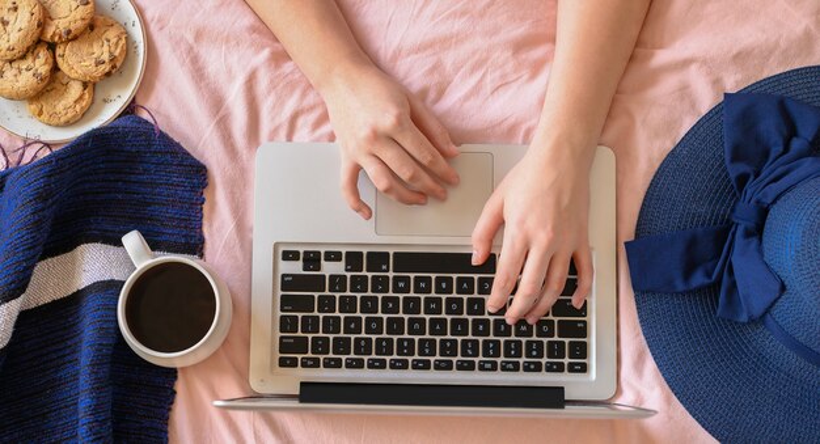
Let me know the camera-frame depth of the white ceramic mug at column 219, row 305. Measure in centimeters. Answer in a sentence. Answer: In camera coordinates, the white ceramic mug at column 219, row 305 has a depth of 93.5 cm.
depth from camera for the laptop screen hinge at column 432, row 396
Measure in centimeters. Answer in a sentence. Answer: The laptop screen hinge at column 432, row 396 sits 94.2 cm from the camera.
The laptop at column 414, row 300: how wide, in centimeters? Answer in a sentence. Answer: Side to side, the width of the laptop at column 414, row 300 is about 32.7 cm.
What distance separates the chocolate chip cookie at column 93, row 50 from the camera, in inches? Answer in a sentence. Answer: Along the camera's viewing axis, the chocolate chip cookie at column 93, row 50 is 38.9 in out.
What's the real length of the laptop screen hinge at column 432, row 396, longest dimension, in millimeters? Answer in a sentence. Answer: Measured end to end, the laptop screen hinge at column 432, row 396 is approximately 230 mm.
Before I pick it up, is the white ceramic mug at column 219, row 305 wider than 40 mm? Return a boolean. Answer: True
